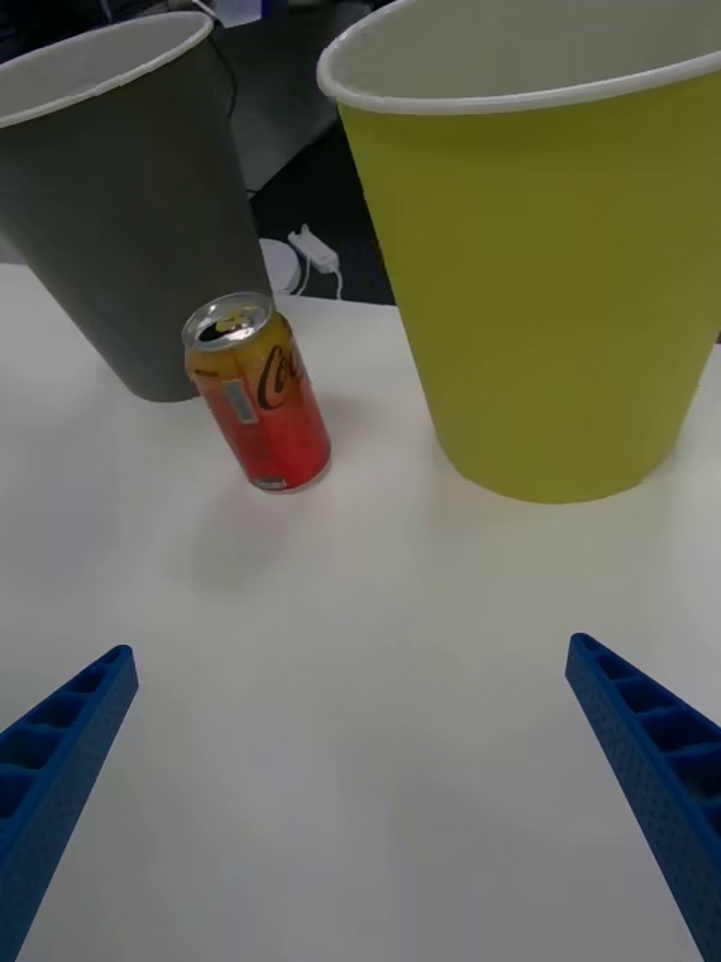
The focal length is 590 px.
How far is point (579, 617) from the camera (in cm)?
30.7
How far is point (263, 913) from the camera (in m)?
0.246
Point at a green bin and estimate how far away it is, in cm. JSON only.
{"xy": [550, 254], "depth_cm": 22.4}
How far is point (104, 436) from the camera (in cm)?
50.3
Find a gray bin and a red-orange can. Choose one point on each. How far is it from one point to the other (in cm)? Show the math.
Gray bin: at (129, 194), depth ≈ 37.4 cm
Red-orange can: at (257, 394), depth ≈ 33.8 cm
Offset across the image ≈ 16.1 cm
Depth offset = 37.4 - 33.8 = 3.6 cm
Straight-line distance = √(offset across the image² + depth offset²) = √(16.1² + 3.6²) = 16.5 cm
